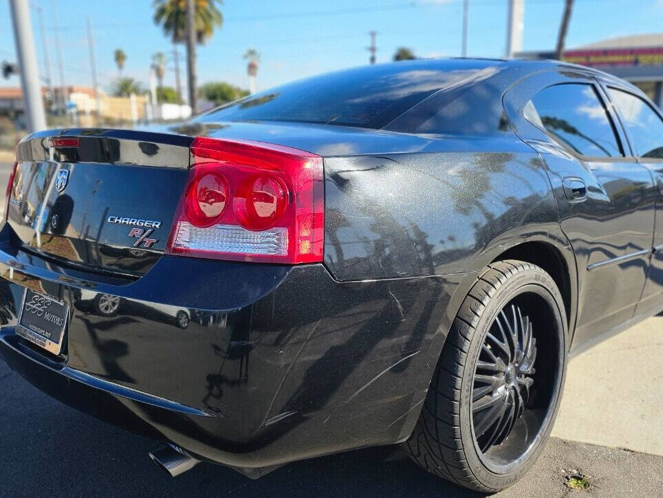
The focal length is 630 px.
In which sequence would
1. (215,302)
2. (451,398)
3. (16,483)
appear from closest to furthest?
(215,302) → (451,398) → (16,483)

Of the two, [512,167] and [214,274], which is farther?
[512,167]

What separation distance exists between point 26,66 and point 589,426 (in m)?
7.84

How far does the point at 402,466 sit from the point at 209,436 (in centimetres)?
106

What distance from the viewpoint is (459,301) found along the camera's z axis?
1974 millimetres

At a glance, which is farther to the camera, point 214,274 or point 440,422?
point 440,422

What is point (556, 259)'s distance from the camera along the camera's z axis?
8.06 ft

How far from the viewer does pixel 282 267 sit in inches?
65.2

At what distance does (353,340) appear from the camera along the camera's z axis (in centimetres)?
176

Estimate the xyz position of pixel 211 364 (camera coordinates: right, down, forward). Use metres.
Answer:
(-0.31, 0.30, 1.65)

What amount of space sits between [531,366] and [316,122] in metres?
1.26

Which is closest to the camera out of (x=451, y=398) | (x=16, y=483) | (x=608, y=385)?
(x=451, y=398)

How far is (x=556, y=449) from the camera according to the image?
2.59m

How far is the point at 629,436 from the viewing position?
268cm

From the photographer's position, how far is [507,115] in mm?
2467

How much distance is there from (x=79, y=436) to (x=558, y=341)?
206 cm

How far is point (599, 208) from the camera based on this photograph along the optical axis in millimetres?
2617

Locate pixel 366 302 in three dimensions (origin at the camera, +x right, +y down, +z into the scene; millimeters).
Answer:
(98, 150, 1757)

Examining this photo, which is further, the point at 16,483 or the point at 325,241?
the point at 16,483

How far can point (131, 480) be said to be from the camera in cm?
243

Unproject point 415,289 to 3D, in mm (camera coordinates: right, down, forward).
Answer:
(247, 119, 1839)

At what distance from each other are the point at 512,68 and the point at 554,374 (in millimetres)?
1313

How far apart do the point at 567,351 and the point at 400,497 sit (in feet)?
3.01
